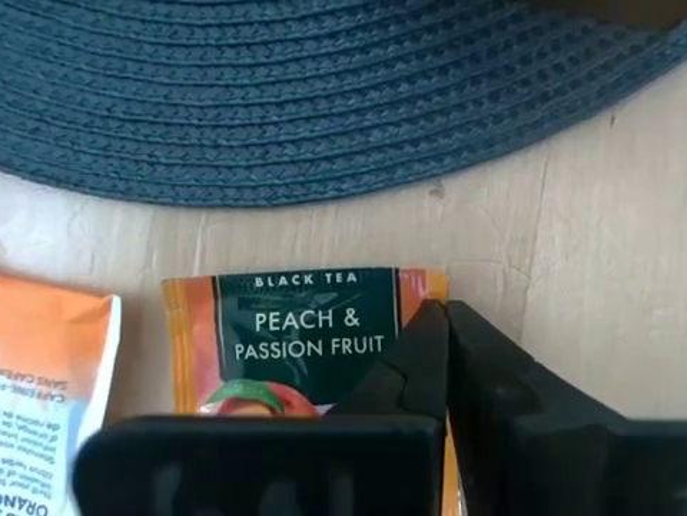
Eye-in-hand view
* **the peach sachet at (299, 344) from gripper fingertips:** 33 millimetres
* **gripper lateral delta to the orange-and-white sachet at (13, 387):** 99 millimetres left
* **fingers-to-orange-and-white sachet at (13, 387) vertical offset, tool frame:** 10 millimetres down
